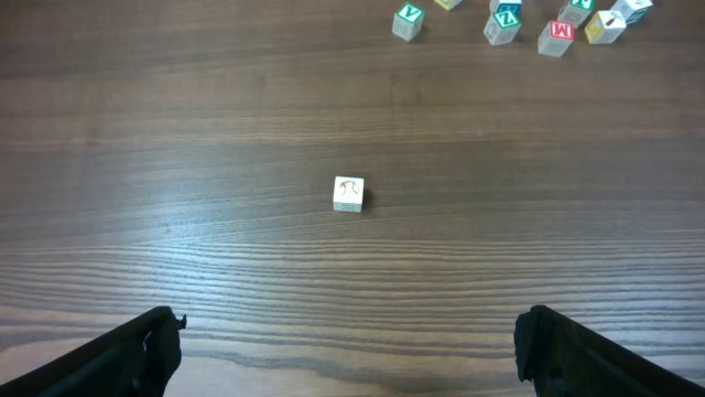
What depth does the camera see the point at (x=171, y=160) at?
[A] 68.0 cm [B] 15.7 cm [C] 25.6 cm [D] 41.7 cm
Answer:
[D]
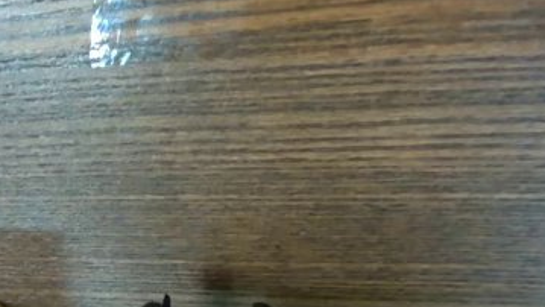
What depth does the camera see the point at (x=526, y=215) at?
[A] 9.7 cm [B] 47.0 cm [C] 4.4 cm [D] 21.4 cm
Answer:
[A]
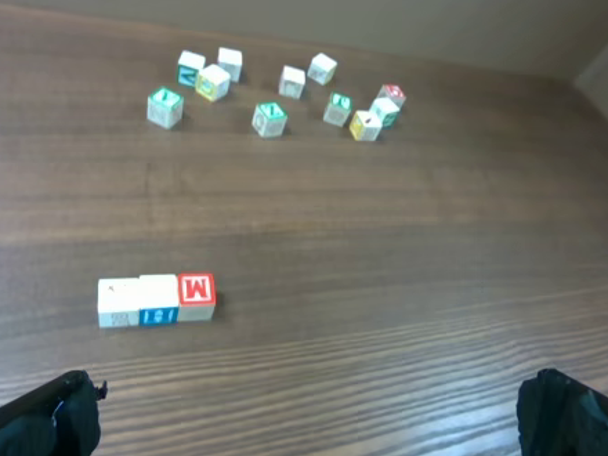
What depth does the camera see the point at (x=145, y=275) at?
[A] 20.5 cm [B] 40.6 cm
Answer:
[B]
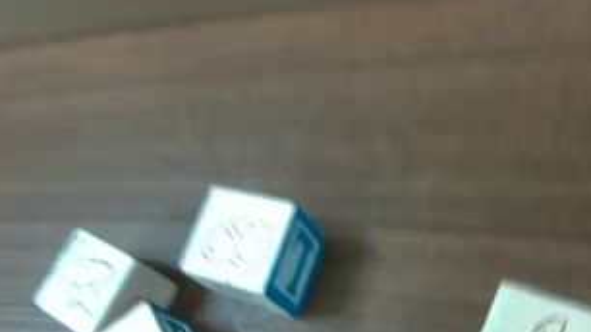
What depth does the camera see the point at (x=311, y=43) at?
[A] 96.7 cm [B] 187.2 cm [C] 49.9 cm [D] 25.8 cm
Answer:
[D]
